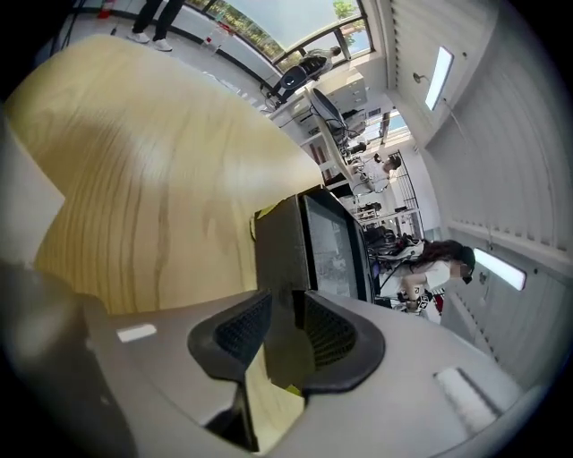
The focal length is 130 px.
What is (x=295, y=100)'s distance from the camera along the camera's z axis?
270.4 centimetres
